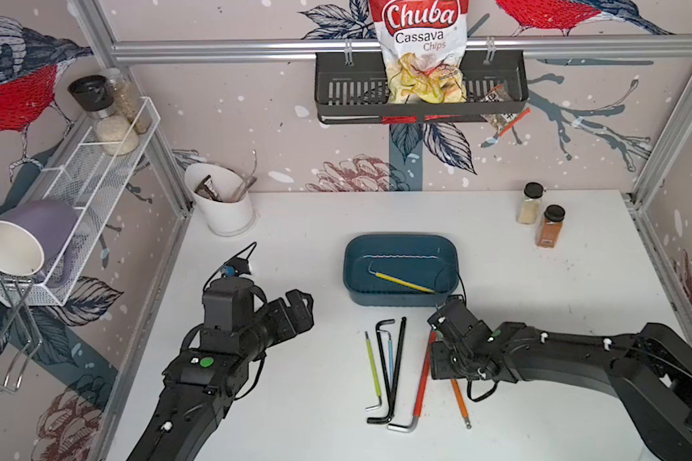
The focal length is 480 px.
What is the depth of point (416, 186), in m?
1.26
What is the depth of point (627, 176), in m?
1.25
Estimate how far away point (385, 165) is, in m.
1.22
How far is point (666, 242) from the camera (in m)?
1.18
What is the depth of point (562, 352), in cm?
58.3
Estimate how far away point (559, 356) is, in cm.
58.1
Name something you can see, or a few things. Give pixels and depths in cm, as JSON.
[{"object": "yellow sleeved hex key", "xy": [368, 263], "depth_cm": 109.2}, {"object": "long black hex key", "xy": [403, 321], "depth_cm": 100.2}, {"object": "white utensil holder cup", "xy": [227, 209], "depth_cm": 112.2}, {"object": "pale spice jar", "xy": [529, 213], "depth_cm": 115.9}, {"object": "teal plastic storage box", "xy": [389, 270], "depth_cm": 111.2}, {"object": "green sleeved hex key", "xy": [372, 364], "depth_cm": 94.6}]
